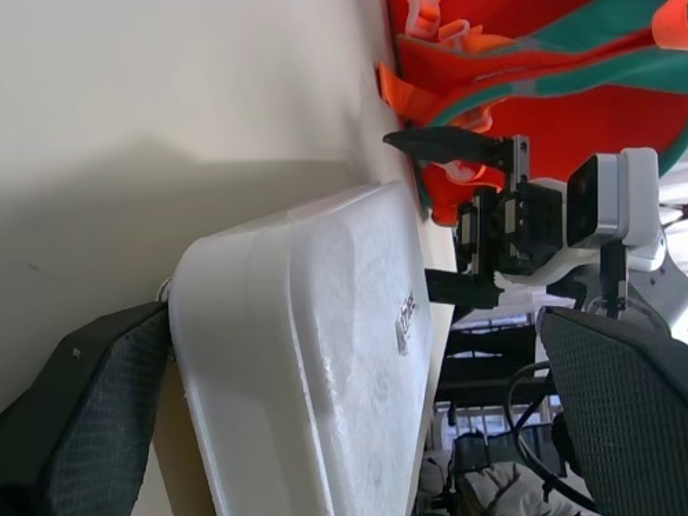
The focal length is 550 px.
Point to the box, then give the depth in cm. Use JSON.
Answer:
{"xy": [302, 380], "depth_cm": 8.3}

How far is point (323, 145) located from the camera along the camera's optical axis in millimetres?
228

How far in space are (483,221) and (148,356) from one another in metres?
0.263

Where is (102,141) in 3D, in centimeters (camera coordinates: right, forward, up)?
(-4.4, 9.6, 2.1)

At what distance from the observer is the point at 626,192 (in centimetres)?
24.2

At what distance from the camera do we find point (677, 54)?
0.331 meters

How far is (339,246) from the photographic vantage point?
10.6 centimetres

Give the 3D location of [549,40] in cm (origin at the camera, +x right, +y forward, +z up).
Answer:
(12.9, 35.5, 13.7)

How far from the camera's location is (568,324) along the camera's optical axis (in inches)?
3.65

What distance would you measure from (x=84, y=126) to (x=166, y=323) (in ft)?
0.124

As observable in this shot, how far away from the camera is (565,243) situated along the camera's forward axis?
28.5cm

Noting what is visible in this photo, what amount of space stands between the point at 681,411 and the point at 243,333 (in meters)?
0.058

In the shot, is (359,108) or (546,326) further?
(359,108)

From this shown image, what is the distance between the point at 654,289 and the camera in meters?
0.333

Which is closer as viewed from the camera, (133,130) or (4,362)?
(4,362)

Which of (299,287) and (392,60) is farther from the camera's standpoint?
(392,60)

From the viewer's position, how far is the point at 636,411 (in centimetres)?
7.1

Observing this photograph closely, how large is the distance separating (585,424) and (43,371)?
7.9cm
